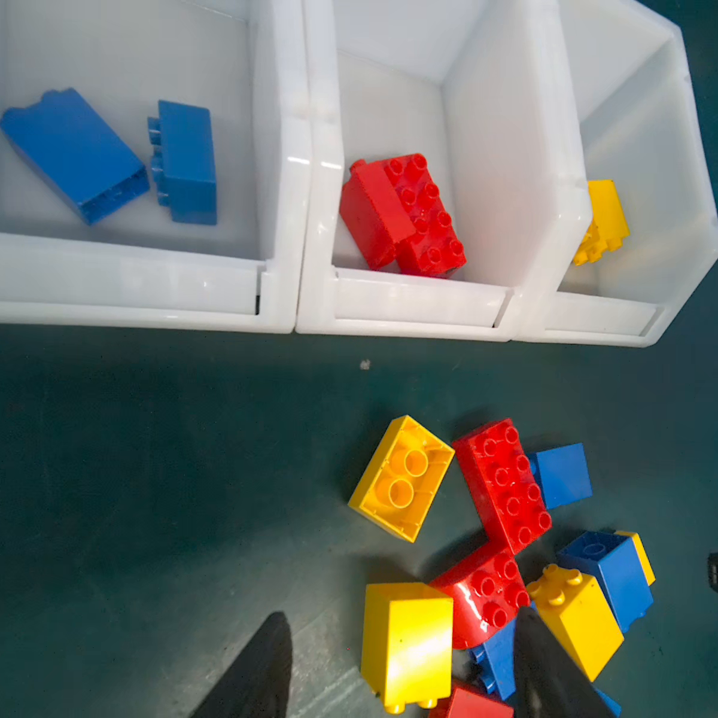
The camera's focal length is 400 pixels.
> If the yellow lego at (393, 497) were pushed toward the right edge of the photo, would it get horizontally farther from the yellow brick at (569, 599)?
No
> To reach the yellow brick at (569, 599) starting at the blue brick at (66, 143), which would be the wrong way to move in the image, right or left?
Left
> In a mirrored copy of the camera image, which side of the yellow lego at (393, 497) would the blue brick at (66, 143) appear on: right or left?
Right
